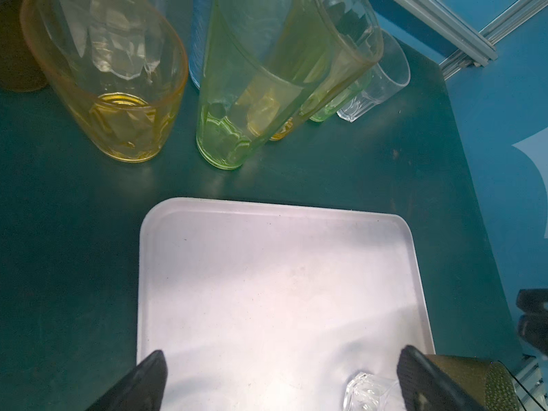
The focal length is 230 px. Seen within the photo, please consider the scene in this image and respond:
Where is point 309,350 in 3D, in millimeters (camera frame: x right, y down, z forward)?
(39, 149, 240)

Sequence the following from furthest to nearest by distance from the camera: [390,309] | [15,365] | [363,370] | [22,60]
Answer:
[390,309] > [363,370] > [22,60] > [15,365]

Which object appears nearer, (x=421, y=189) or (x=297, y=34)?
(x=297, y=34)

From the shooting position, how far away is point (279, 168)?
11.61 inches

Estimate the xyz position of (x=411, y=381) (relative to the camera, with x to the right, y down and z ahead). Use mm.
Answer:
(49, 59, 76)

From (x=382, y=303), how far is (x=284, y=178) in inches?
8.31

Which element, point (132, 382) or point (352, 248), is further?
point (352, 248)

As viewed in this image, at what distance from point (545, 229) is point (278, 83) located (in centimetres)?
67.7

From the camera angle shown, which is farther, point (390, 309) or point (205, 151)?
point (390, 309)

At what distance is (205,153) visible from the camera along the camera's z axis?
0.806 ft

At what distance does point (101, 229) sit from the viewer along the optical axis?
7.59 inches

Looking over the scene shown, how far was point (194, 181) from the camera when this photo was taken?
24.0 centimetres

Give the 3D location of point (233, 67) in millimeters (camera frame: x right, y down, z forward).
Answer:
(-24, -77, 147)

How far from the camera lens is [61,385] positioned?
0.506 feet

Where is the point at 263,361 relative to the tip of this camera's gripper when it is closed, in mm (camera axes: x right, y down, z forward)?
(-13, 85, 126)

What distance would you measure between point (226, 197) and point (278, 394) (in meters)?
0.193

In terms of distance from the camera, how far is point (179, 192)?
230mm

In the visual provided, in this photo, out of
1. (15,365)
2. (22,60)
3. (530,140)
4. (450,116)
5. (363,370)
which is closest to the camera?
(15,365)

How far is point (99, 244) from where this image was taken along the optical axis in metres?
0.189

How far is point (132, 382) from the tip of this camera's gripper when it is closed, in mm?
52

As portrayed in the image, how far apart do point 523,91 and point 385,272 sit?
55.6 cm

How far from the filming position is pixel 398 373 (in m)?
0.085

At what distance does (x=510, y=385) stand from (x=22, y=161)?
1.715 ft

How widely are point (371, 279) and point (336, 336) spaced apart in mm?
93

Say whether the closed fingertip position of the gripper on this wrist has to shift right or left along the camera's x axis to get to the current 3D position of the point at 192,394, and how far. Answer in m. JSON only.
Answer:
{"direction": "left", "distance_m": 0.071}

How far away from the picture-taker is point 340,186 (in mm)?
337

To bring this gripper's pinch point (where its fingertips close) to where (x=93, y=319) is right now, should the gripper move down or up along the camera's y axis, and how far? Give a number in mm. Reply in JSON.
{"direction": "down", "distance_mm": 22}
